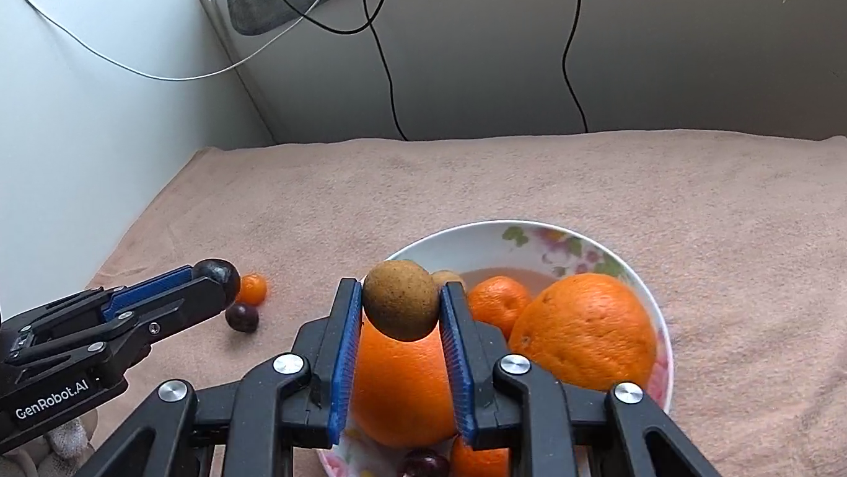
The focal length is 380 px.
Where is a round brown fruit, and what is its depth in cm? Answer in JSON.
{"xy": [399, 307], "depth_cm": 11.1}
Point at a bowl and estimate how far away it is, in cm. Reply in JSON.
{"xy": [523, 232], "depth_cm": 21.3}
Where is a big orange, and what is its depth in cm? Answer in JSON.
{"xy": [399, 393], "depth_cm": 13.2}
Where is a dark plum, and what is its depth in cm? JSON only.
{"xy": [423, 474], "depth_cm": 12.5}
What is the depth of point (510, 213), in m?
0.264
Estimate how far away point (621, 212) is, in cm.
23.0
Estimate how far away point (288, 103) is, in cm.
57.8
